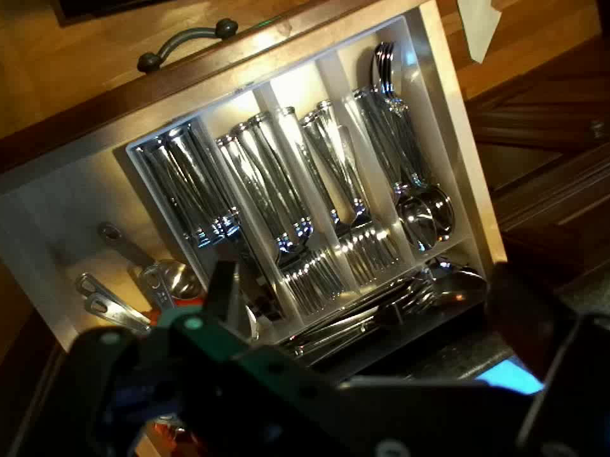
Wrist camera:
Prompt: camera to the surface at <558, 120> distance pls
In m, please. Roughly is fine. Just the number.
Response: 0.92

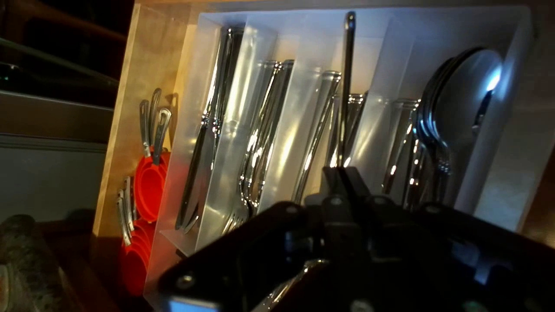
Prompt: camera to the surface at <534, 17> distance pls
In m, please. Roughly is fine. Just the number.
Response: 0.16

